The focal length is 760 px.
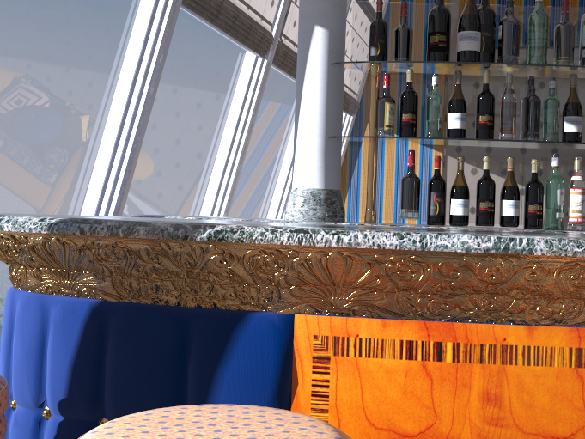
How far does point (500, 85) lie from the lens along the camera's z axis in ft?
8.92

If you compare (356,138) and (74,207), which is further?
(74,207)

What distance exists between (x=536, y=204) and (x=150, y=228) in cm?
157

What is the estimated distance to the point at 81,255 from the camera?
154 cm

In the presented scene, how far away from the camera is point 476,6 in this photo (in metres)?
2.72

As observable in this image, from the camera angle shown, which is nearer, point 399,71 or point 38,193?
point 399,71

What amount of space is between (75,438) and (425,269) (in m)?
0.80

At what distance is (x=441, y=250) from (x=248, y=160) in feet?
89.8

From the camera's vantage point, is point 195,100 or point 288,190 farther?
point 195,100

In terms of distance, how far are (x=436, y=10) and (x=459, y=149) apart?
50 cm

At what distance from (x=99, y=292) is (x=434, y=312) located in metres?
0.68

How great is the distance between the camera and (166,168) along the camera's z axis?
87.8 feet

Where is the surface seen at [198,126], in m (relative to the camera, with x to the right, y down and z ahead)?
(-3.36, -3.32, 27.38)

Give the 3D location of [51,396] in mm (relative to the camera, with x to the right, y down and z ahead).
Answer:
(-495, 364, 1618)

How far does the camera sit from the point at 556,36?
8.40 ft

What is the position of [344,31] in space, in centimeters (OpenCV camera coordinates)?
(19, -69, 278)

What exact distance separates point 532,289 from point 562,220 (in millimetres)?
1348

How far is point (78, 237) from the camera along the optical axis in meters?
1.52

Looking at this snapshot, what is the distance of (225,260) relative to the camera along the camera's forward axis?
144 cm

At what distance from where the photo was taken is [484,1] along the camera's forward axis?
8.54 feet

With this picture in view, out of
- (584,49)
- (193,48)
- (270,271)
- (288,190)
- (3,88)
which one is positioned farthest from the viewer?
(193,48)

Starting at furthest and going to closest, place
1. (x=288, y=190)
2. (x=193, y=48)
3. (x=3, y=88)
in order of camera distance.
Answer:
(x=193, y=48), (x=3, y=88), (x=288, y=190)

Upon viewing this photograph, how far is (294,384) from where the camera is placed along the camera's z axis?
1.46 meters
